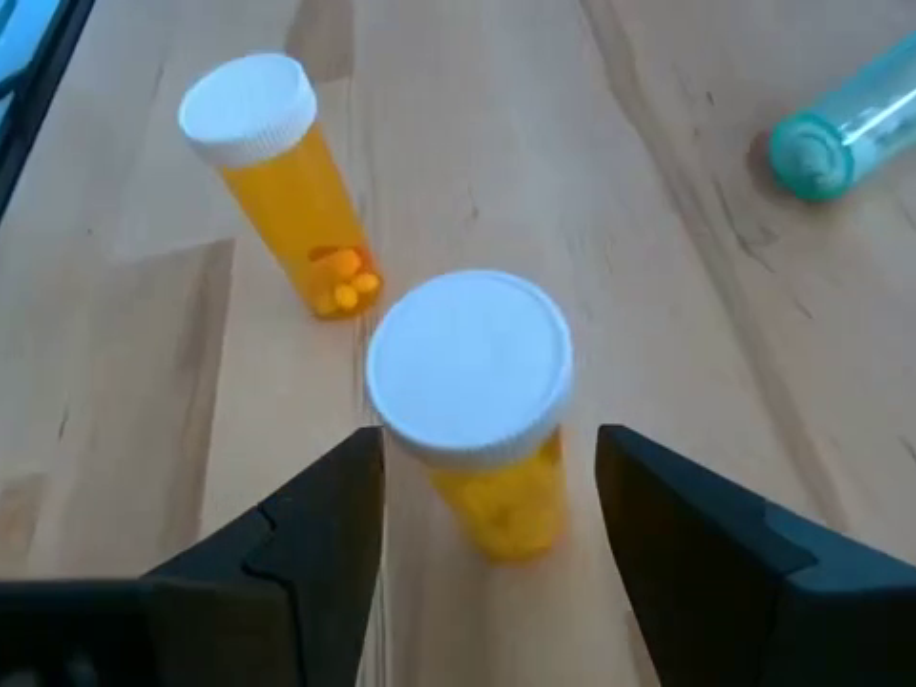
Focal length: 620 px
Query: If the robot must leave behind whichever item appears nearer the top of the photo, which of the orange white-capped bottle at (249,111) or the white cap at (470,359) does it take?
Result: the white cap
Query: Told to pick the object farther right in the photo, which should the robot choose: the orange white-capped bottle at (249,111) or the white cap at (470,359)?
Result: the white cap
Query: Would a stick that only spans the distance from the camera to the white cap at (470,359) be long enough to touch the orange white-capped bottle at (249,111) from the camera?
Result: no
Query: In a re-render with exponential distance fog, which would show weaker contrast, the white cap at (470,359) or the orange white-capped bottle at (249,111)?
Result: the orange white-capped bottle
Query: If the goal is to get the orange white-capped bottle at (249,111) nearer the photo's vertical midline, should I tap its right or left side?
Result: left
